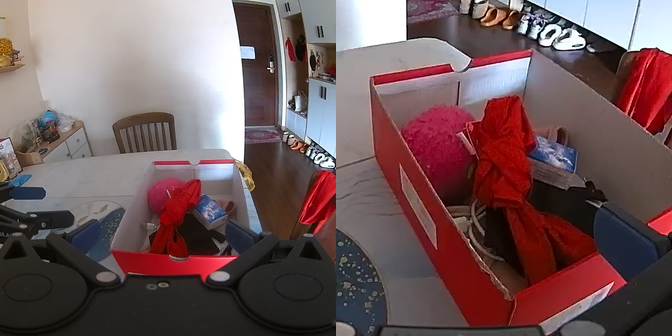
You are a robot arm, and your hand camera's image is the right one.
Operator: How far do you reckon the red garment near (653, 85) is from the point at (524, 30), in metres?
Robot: 2.016 metres
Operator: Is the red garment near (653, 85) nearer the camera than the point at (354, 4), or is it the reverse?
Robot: The red garment near (653, 85)
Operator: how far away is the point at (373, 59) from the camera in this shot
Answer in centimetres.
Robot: 66.0 centimetres
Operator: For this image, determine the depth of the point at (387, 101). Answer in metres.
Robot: 0.440 metres
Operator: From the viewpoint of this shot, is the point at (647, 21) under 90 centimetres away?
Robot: No
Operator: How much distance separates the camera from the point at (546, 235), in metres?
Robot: 0.340 metres
